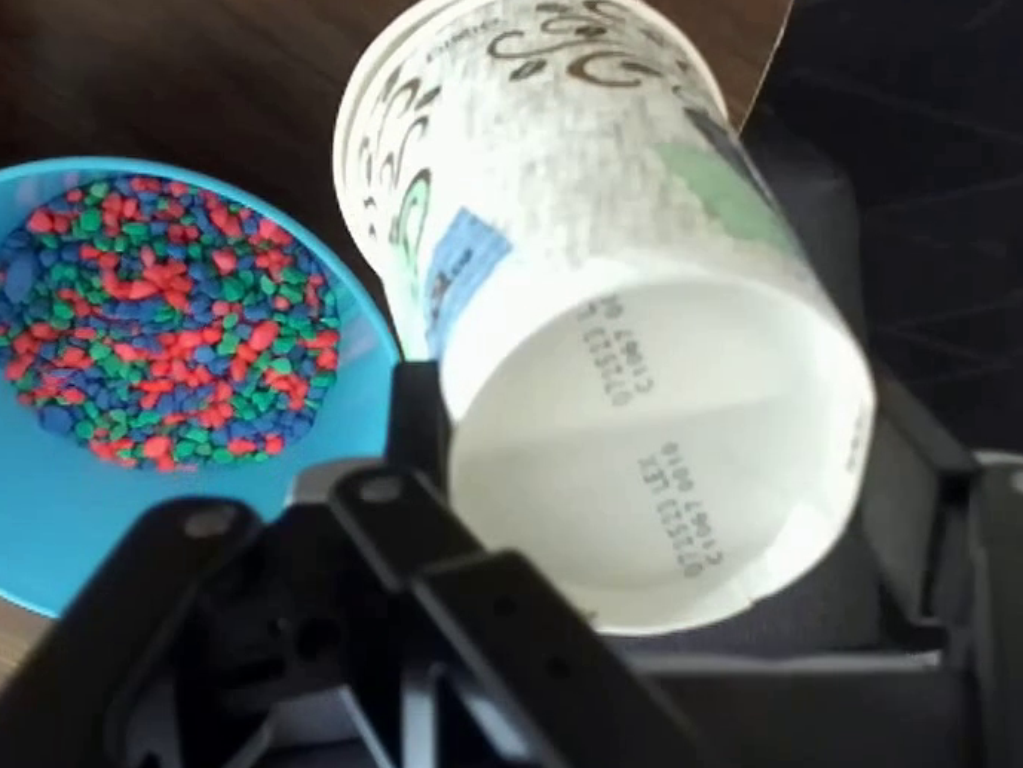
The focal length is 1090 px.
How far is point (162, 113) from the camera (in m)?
0.362
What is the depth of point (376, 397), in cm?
37.2
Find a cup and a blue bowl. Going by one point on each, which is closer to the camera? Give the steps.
Cup: at (570, 230), depth ≈ 14.9 cm
Blue bowl: at (23, 508), depth ≈ 38.0 cm
Comparison: 14.9 < 38.0
Closer: cup
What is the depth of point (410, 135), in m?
0.203
